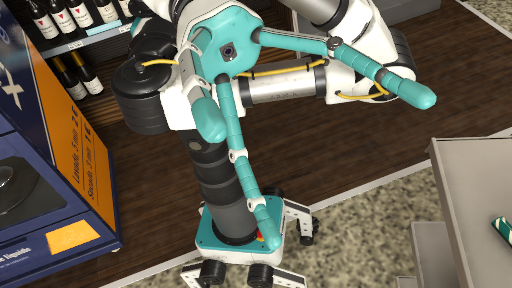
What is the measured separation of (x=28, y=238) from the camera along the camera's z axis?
1597mm

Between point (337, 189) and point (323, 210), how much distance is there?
0.13 m

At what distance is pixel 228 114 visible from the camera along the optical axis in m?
0.38

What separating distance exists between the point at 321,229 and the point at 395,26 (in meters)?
1.56

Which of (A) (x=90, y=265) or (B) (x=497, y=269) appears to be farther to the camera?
(A) (x=90, y=265)

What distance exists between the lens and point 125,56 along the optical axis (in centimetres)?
254.8

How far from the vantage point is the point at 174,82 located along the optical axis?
0.62m

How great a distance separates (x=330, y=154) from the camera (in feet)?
6.63

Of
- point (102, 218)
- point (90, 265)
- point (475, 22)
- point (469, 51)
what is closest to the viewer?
point (102, 218)

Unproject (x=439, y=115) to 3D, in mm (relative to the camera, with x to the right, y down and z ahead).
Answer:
(954, -148, 2067)

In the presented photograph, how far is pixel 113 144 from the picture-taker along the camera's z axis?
7.651ft

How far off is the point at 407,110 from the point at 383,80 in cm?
195.8

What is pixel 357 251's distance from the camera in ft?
5.48

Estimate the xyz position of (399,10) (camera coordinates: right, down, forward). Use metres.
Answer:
(0.922, -0.858, 2.554)

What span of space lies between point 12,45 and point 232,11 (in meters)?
1.41

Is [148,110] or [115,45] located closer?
[148,110]

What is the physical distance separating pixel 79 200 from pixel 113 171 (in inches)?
22.03

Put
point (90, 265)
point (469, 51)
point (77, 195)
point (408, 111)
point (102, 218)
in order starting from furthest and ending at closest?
point (469, 51) > point (408, 111) > point (90, 265) > point (102, 218) > point (77, 195)

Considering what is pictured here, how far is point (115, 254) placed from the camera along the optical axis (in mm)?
1855

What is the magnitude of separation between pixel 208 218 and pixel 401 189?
93.0cm

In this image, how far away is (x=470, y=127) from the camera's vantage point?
198.5 cm

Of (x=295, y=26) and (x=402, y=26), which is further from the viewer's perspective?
(x=402, y=26)

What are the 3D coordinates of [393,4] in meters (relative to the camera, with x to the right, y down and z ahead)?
(0.875, -0.888, 2.530)
